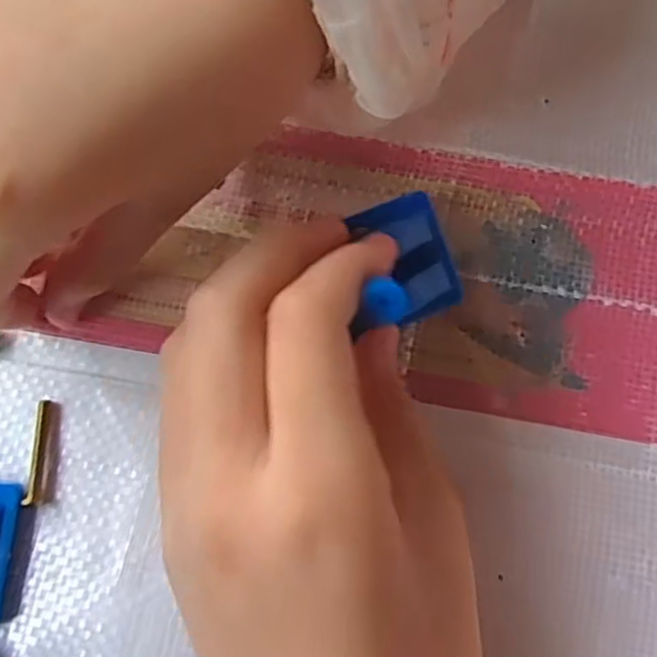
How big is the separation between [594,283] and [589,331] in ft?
0.046

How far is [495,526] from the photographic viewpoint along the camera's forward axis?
0.196 meters

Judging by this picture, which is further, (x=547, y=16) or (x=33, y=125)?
(x=547, y=16)

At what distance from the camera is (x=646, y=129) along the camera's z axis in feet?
0.679

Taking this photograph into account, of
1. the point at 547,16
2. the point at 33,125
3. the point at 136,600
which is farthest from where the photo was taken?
the point at 547,16

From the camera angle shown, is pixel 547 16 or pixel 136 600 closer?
pixel 136 600

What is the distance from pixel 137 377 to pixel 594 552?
131 mm

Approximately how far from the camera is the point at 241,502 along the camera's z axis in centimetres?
14.0

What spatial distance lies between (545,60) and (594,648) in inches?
6.57

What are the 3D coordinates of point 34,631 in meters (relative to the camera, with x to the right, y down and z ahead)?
(-0.073, 0.073, 0.194)

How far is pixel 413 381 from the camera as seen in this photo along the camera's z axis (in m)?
0.201

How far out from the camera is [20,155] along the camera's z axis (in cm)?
13.0

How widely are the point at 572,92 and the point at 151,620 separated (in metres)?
0.191

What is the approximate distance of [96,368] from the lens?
0.660 feet

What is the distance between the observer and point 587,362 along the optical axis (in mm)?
200

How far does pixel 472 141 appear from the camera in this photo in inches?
8.06

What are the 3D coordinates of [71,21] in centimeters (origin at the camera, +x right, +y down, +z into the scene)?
(-5.2, -6.3, 13.3)

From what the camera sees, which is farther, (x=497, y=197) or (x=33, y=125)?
(x=497, y=197)

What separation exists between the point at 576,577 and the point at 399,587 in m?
0.074

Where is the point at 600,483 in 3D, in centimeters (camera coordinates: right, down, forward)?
(7.5, 4.0, 19.7)

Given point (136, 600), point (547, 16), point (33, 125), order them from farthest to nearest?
point (547, 16) > point (136, 600) > point (33, 125)

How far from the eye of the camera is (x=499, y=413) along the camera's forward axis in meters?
0.200

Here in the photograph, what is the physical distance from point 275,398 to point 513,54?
5.53 inches
